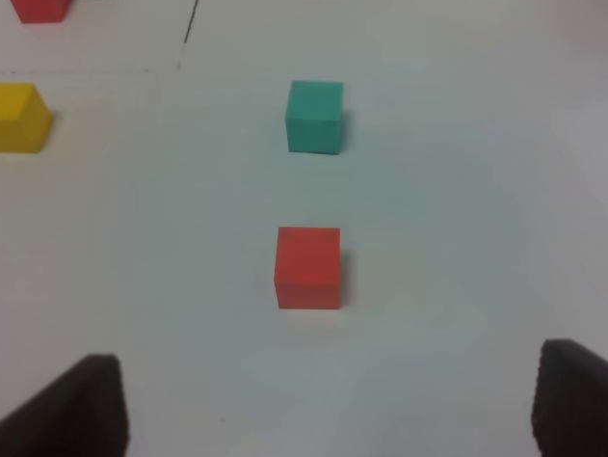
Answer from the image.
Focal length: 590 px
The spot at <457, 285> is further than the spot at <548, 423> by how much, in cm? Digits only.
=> 27.5
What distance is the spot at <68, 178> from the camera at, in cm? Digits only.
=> 46.1
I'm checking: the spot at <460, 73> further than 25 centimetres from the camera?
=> yes
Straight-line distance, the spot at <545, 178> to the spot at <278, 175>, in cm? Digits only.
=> 19.9
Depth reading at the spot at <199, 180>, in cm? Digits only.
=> 45.4
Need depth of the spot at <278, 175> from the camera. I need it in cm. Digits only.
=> 45.3
